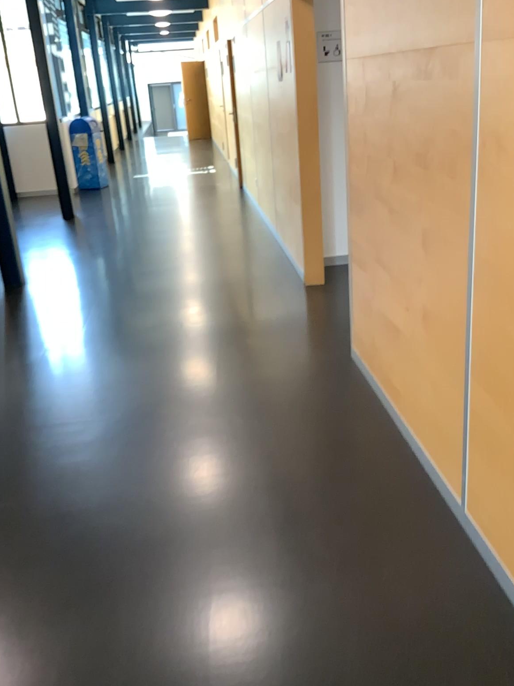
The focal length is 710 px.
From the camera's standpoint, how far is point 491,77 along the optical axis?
1.80m

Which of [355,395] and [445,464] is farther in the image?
[355,395]

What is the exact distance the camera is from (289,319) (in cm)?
484

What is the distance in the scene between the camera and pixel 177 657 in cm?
203

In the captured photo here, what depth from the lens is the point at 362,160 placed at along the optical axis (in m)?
3.09

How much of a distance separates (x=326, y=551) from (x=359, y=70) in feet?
6.55

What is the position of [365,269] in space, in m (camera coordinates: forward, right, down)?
(3.24, 0.50, -0.34)

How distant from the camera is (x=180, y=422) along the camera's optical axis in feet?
11.4

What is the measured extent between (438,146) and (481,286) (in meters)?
0.51

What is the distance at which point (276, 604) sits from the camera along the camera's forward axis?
220 cm

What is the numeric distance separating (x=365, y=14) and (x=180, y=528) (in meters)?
2.15

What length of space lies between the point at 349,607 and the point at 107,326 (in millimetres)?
3179

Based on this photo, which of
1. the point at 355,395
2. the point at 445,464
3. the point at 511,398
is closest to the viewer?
the point at 511,398

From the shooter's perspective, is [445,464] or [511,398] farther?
[445,464]

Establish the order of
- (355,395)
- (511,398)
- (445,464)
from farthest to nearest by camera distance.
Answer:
(355,395) > (445,464) > (511,398)

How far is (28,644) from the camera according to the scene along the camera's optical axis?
83.8 inches

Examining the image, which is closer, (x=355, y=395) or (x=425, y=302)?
(x=425, y=302)

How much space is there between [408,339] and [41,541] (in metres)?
1.59

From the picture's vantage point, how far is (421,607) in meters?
2.14

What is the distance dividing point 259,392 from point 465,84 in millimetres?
2125

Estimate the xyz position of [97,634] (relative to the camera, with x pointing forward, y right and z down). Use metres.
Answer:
(2.14, -0.48, 0.87)

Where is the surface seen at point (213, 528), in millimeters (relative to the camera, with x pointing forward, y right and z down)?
(2613, -159, 678)

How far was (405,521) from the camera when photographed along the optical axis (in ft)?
8.40
